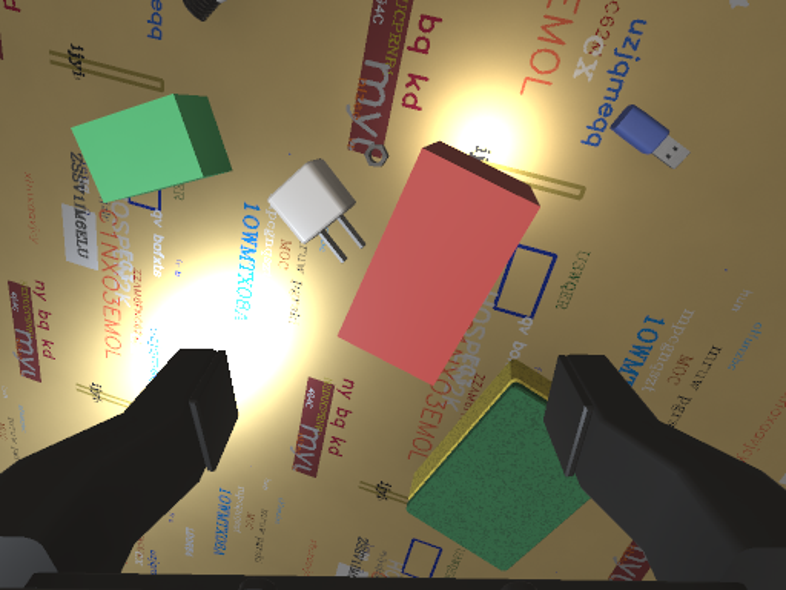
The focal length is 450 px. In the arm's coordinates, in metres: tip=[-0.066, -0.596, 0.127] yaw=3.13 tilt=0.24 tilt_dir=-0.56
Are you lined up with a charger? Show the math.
Charger: at (315, 205)
Where the gripper would land: (429, 288)
Gap right in the image ≈ -0.058 m
Gap up in the image ≈ 0.023 m
Image right, in the arm's axes = (cos(yaw), sin(yaw)) = (cos(3.13), sin(3.13)) = (-1.000, 0.012)
Image up, in the arm's axes = (-sin(yaw), cos(yaw)) = (-0.012, -1.000)
Move = gap right × image right + gap up × image up = -0.058 × (-1.000, 0.012) + 0.023 × (-0.012, -1.000) = (0.058, -0.024) m
New position = tip + move = (-0.066, -0.596) + (0.058, -0.024) = (-0.008, -0.620) m
Distance to move = √(0.058² + (-0.024)²) = 0.063 m
Lined up (within 0.02 m)? 0.063 ≥ 0.02, so no
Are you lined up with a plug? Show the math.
Plug: at (648, 135)
Where the gripper would land: (429, 288)
Gap right in the image ≈ 0.079 m
Gap up in the image ≈ 0.055 m
Image right, in the arm's axes = (cos(yaw), sin(yaw)) = (cos(3.13), sin(3.13)) = (-1.000, 0.012)
Image up, in the arm's axes = (-sin(yaw), cos(yaw)) = (-0.012, -1.000)
Move = gap right × image right + gap up × image up = 0.079 × (-1.000, 0.012) + 0.055 × (-0.012, -1.000) = (-0.080, -0.054) m
New position = tip + move = (-0.066, -0.596) + (-0.080, -0.054) = (-0.146, -0.650) m
Distance to move = √((-0.080)² + (-0.054)²) = 0.097 m
Lined up (within 0.02 m)? 0.097 ≥ 0.02, so no
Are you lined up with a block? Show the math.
Block: at (438, 260)
Where the gripper would land: (429, 288)
Gap right in the image ≈ 0.003 m
Gap up in the image ≈ 0.011 m
Image right, in the arm's axes = (cos(yaw), sin(yaw)) = (cos(3.13), sin(3.13)) = (-1.000, 0.012)
Image up, in the arm's axes = (-sin(yaw), cos(yaw)) = (-0.012, -1.000)
Move = gap right × image right + gap up × image up = 0.003 × (-1.000, 0.012) + 0.011 × (-0.012, -1.000) = (-0.003, -0.011) m
New position = tip + move = (-0.066, -0.596) + (-0.003, -0.011) = (-0.069, -0.607) m
Distance to move = √((-0.003)² + (-0.011)²) = 0.011 m
Lined up (within 0.02 m)? 0.011 < 0.02, so yes
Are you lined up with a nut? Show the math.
Nut: at (369, 155)
Where the gripper would land: (429, 288)
Gap right in the image ≈ -0.037 m
Gap up in the image ≈ 0.044 m
Image right, in the arm's axes = (cos(yaw), sin(yaw)) = (cos(3.13), sin(3.13)) = (-1.000, 0.012)
Image up, in the arm's axes = (-sin(yaw), cos(yaw)) = (-0.012, -1.000)
Move = gap right × image right + gap up × image up = -0.037 × (-1.000, 0.012) + 0.044 × (-0.012, -1.000) = (0.036, -0.044) m
New position = tip + move = (-0.066, -0.596) + (0.036, -0.044) = (-0.030, -0.640) m
Distance to move = √(0.036² + (-0.044)²) = 0.057 m
Lined up (within 0.02 m)? 0.057 ≥ 0.02, so no
